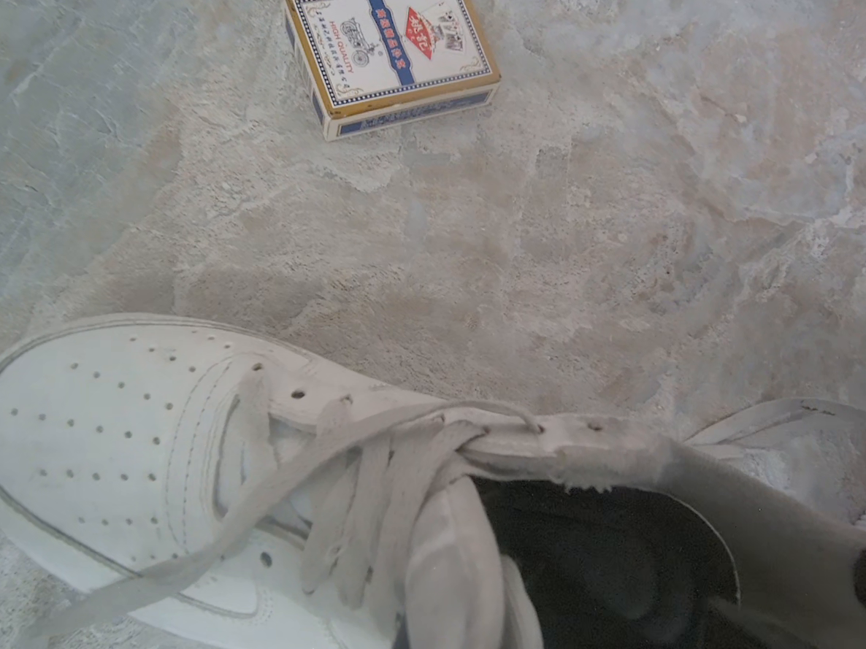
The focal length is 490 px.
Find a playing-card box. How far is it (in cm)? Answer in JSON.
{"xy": [392, 55], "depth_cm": 22.1}
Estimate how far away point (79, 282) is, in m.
0.19
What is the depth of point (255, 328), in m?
0.20
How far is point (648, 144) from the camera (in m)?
0.26
